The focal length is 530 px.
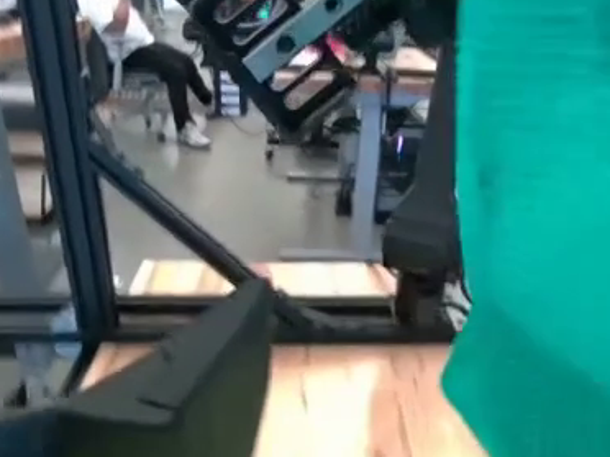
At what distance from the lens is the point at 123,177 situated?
1.709 ft

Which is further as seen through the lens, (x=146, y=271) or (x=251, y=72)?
(x=146, y=271)

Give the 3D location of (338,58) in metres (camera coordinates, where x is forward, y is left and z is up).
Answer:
(0.210, -0.014, 0.068)

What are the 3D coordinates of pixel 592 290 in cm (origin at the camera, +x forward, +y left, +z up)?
(6.6, -3.7, -0.8)

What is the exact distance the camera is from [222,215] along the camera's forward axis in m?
2.743

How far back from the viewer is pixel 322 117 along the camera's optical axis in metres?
0.200

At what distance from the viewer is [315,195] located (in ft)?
9.918

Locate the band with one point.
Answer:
(553, 256)

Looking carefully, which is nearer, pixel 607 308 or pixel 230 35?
pixel 607 308

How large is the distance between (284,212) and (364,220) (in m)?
0.575

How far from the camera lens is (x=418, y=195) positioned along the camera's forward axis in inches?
21.61

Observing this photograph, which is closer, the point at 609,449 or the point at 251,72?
the point at 609,449

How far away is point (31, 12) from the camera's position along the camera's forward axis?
0.453 metres

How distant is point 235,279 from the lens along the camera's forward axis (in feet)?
1.866

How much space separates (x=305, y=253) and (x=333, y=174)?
96.8 centimetres

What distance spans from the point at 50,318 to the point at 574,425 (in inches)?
24.84

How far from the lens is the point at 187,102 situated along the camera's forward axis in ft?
11.875

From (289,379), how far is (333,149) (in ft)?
10.151
